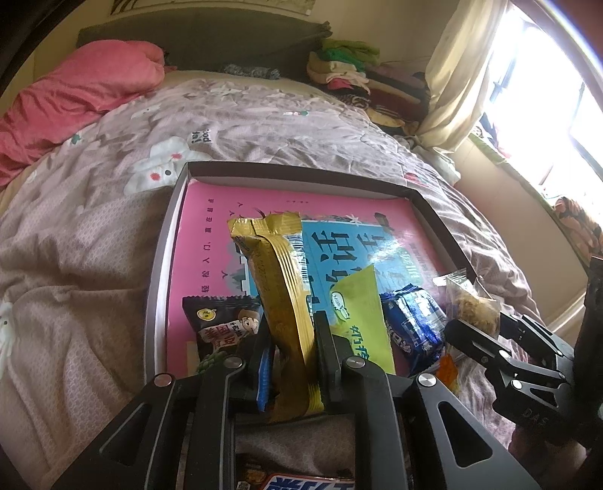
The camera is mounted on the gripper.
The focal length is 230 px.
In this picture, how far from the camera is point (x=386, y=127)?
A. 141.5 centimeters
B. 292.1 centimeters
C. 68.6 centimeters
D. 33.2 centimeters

A. 141.5 centimeters

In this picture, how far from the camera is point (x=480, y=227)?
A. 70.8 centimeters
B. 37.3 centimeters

B. 37.3 centimeters

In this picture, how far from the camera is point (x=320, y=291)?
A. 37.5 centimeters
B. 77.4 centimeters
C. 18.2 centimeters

C. 18.2 centimeters

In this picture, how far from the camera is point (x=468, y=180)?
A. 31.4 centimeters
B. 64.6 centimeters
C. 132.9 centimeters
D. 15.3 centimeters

C. 132.9 centimeters

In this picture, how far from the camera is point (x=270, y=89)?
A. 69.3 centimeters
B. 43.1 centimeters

A. 69.3 centimeters

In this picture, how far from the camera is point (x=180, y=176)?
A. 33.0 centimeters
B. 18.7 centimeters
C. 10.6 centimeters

B. 18.7 centimeters

